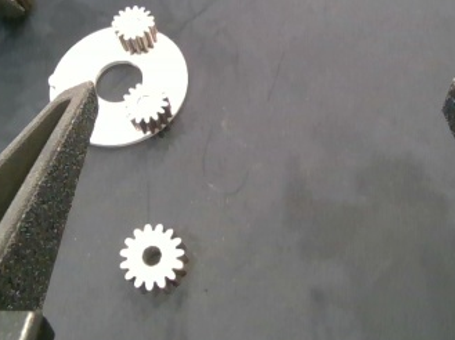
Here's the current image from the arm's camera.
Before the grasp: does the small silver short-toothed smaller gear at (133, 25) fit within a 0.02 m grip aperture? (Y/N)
N
